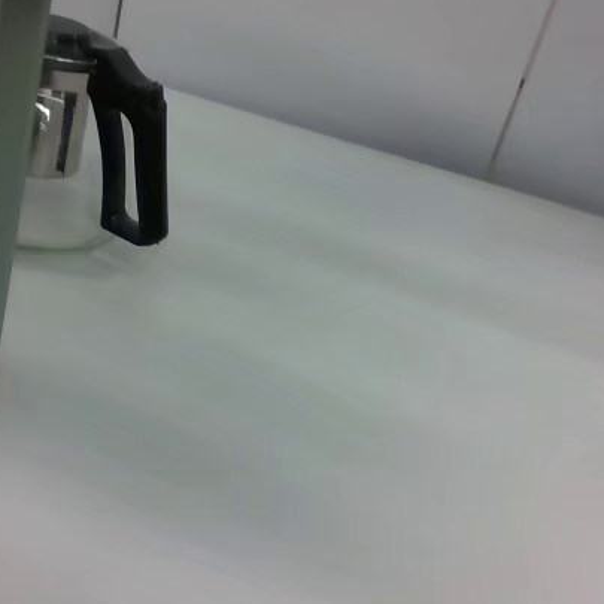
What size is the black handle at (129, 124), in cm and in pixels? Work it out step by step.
True size: about 10.7 cm
Edge pixels: (122, 48), (142, 244)
Apparent size = sqrt((142 - 122)^2 + (244 - 48)^2) = 197 px
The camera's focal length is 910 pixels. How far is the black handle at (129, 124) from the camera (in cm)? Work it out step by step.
Depth = focal length * true size / apparent size = 910 * 10.7 / 197 = 49.4 cm
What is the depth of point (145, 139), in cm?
49.2
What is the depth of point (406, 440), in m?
0.436
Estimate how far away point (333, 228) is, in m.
0.657
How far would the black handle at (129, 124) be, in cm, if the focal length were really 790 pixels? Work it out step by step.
Depth = focal length * true size / apparent size = 790 * 10.7 / 197 = 42.9 cm
